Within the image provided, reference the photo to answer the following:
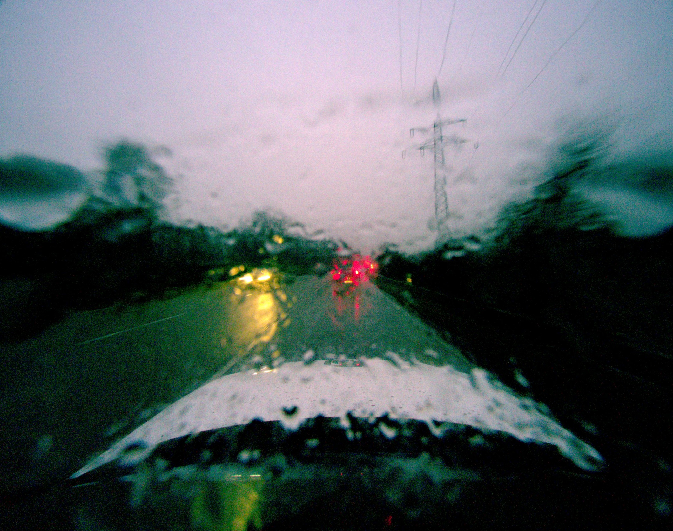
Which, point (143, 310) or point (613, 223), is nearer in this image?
point (613, 223)

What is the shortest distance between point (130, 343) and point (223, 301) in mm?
6276

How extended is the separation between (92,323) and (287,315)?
17.7 ft

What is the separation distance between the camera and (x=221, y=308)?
30.6 feet

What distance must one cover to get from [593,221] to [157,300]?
17395 millimetres

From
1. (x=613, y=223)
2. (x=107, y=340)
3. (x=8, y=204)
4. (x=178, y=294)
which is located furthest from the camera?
(x=8, y=204)

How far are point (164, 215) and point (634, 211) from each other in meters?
22.5

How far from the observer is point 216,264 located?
1979 centimetres

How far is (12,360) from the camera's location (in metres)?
4.34

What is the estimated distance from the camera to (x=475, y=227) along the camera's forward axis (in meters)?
12.1

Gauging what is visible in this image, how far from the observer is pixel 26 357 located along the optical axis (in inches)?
175

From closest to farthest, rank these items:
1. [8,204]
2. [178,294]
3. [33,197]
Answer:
[178,294], [8,204], [33,197]

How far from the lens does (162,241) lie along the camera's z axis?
1821 centimetres

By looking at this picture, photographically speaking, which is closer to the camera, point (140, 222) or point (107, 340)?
point (107, 340)

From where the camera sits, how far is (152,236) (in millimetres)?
16907

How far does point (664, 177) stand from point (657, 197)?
1725 mm

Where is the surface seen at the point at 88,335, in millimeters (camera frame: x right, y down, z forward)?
(-5925, 1655, 5903)

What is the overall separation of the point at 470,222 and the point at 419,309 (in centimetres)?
636

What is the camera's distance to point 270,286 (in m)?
18.6

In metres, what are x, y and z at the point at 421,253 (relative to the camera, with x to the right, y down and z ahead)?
(6.39, -0.80, 19.97)

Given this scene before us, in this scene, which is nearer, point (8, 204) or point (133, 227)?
point (133, 227)

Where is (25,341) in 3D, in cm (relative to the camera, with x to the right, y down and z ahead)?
(-678, 165, 540)

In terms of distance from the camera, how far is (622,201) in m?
6.57
